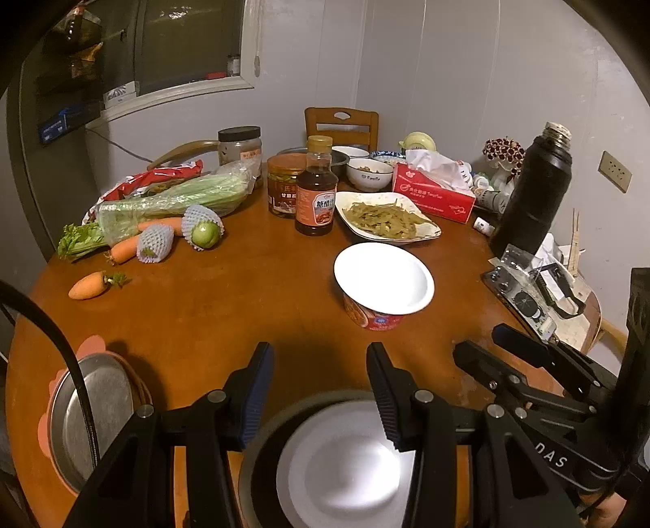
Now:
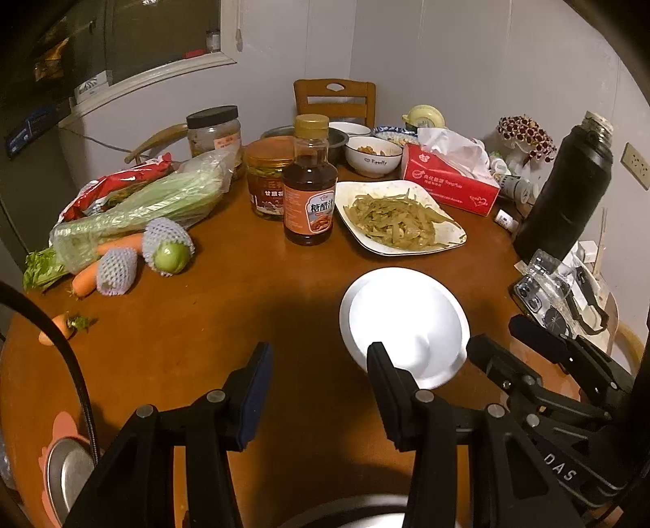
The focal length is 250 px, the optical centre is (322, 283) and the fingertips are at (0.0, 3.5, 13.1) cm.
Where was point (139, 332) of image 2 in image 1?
[172, 288]
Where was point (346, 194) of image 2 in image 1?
[345, 200]
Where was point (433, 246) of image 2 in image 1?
[413, 238]
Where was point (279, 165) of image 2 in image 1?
[294, 173]
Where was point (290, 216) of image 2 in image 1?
[300, 210]
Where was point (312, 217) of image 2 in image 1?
[317, 211]
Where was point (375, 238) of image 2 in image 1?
[366, 231]
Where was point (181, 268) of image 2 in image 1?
[213, 243]
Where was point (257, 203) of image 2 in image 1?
[274, 204]
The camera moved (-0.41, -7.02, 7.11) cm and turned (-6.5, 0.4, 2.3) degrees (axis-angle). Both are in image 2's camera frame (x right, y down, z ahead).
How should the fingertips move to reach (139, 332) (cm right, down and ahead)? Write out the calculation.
In image 1: (172, 288)
Lens distortion: too large to triangulate
Depth by eye ≈ 21.0 cm
Right of the camera ≈ -19.5 cm
Down from the camera ≈ 5.2 cm
From the fingertips = (right, down, depth) − fingertips = (-19.5, 5.2, 21.0) − (0.0, 3.5, 13.1) = (-19.5, 1.7, 7.9) cm
Between the fingers? no
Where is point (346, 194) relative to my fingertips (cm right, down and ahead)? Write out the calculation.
In image 1: (345, 200)
Lens distortion: small
Without the rotation = (345, 200) rotated by (6.5, -0.4, -2.3) degrees = (340, 166)
Disparity in y = 166 − 194 = -28 px
Pixels from centre = 166 − 283 = -117 px
Depth = (focal length × move down − pixels from centre × move ahead) ÷ disparity = (250 × (-7.02) − (-117) × 7.11) ÷ (-28) = (-1755 − (-831.87)) ÷ (-28) = -923.13 ÷ (-28) = 33.0 cm
Right of the camera ≈ 3.3 cm
Down from the camera ≈ -12.4 cm
From the fingertips = (right, down, depth) − fingertips = (3.3, -12.4, 33.0) − (0.0, 3.5, 13.1) = (3.3, -15.9, 19.9) cm
Between the fingers? no
